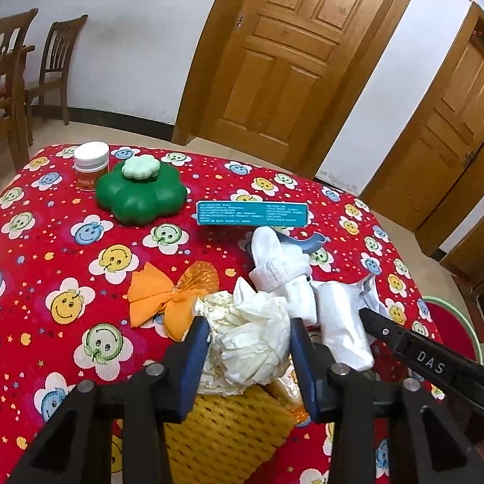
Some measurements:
Prompt: Can u tell how long the teal box located at (x=211, y=213) is
A rough figure will do.
Response: Based on the photo, the length of the teal box located at (x=211, y=213) is estimated at 9 cm.

Prompt: Please work out how wide the teal box located at (x=211, y=213) is. A rough figure will do.
Response: The real width of the teal box located at (x=211, y=213) is roughly 2 cm.

Prompt: Could you figure out which of the white-lidded jar located at (x=90, y=155) and the white cloth located at (x=248, y=352) is farther away?
Response: Between the white-lidded jar located at (x=90, y=155) and the white cloth located at (x=248, y=352), the one lying at greater depth is the white-lidded jar.

